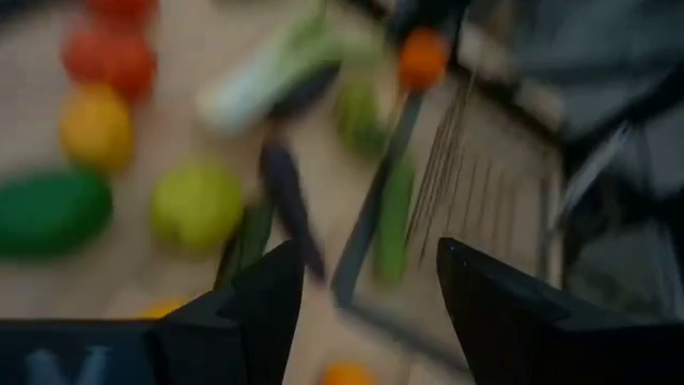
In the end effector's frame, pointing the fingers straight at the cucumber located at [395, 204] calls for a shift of 4.8 cm right and 8.9 cm down.
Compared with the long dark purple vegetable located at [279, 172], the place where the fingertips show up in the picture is lower.
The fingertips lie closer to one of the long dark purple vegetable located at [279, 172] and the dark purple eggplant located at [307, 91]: the long dark purple vegetable.
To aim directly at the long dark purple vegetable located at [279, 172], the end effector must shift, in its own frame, down.
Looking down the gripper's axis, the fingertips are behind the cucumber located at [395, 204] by 27.2 cm.
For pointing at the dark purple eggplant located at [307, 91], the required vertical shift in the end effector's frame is up.
